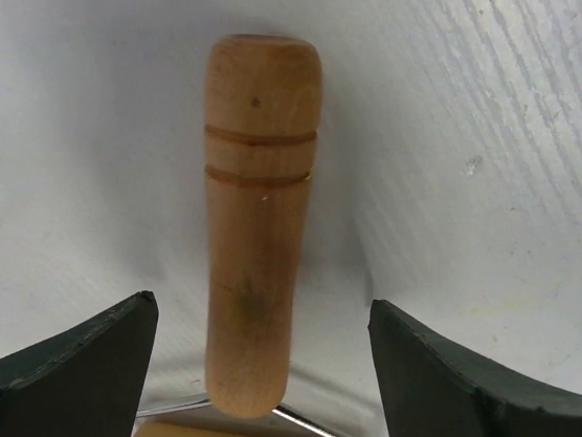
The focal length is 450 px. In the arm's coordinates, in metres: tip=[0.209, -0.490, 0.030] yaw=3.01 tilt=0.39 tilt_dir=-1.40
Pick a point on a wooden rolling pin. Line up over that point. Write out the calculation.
Wooden rolling pin: at (264, 68)
Where the gripper would land: (260, 308)
Offset right in the image ≈ 0.004 m
Offset up in the image ≈ 0.075 m
Image right, in the arm's axes = (cos(yaw), sin(yaw)) = (cos(3.01), sin(3.01)) = (-0.991, 0.131)
Image up, in the arm's axes = (-sin(yaw), cos(yaw)) = (-0.131, -0.991)
Move = offset right * image right + offset up * image up = 0.004 * (-0.991, 0.131) + 0.075 * (-0.131, -0.991) = (-0.014, -0.074) m
New position = tip + move = (0.209, -0.490) + (-0.014, -0.074) = (0.195, -0.564) m
Distance to move = sqrt((-0.014)^2 + (-0.074)^2) = 0.075 m
Lined up already (within 0.02 m)? 0.075 >= 0.02, so no
